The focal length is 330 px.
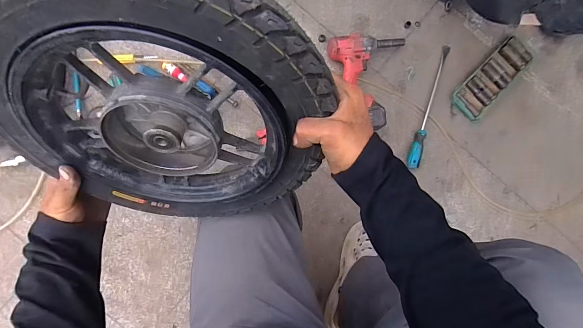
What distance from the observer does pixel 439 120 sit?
879mm

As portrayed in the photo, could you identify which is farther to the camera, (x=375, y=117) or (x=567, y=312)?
(x=375, y=117)

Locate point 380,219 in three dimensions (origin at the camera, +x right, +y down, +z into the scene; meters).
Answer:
(0.094, 0.058, 0.342)

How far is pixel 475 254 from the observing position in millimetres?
339

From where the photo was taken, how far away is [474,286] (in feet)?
1.02

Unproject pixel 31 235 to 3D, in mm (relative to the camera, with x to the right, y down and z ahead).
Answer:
(-319, 87, 402)

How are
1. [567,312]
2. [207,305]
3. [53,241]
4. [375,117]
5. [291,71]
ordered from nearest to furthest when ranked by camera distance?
[291,71], [567,312], [53,241], [207,305], [375,117]

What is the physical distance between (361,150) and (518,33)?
2.876 feet

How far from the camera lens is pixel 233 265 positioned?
47.6 cm

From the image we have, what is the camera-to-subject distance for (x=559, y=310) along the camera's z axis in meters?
0.36

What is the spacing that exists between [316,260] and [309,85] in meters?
0.62

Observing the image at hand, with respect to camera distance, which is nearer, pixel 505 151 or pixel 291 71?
pixel 291 71

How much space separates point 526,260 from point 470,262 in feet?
0.35

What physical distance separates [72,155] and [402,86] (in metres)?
0.78

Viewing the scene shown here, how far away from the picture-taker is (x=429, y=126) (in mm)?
869

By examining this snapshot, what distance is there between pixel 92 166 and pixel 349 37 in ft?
2.19

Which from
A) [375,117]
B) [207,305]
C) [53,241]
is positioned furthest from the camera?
[375,117]

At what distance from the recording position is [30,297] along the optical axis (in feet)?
1.26

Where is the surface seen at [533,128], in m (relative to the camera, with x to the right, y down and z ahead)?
(0.674, -0.098, 0.907)

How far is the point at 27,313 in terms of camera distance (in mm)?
377

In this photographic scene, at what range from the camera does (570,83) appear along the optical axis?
3.022 feet

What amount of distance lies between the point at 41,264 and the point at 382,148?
0.43 metres
